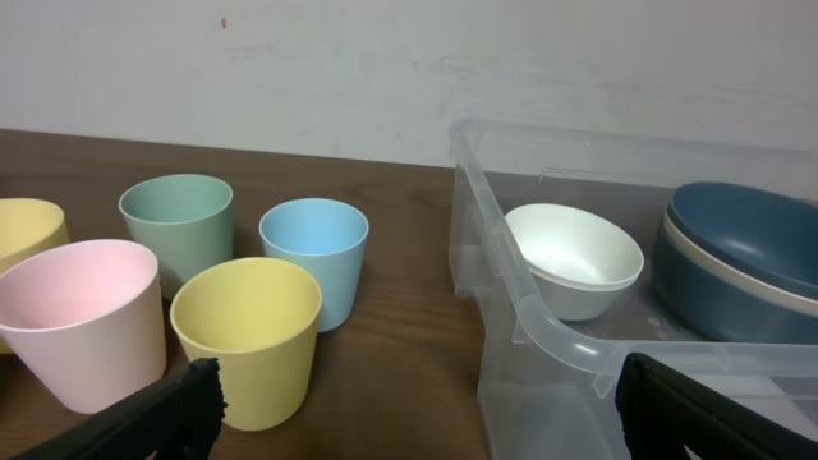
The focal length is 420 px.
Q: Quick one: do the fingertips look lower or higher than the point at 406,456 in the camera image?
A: The fingertips are higher in the camera image.
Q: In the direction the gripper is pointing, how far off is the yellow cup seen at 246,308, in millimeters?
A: 147 millimeters along the approach axis.
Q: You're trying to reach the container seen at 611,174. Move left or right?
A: Right, judging by the image.
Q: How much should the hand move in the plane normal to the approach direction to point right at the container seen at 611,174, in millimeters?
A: Aligning the claw with the container seen at 611,174 in the end effector's frame takes 194 millimeters right and 55 millimeters down.
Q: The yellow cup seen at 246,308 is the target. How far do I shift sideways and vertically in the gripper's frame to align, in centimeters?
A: Shift 10.7 centimeters left and 9.1 centimeters down.
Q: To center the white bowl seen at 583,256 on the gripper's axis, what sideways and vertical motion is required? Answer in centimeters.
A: Move the gripper 16.3 centimeters right and 12.2 centimeters down.
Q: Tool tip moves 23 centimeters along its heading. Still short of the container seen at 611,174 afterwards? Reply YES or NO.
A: YES.
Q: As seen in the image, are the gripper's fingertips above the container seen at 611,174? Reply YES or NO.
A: NO.
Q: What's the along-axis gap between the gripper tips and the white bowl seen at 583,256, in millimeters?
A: 272 millimeters in the pointing direction.
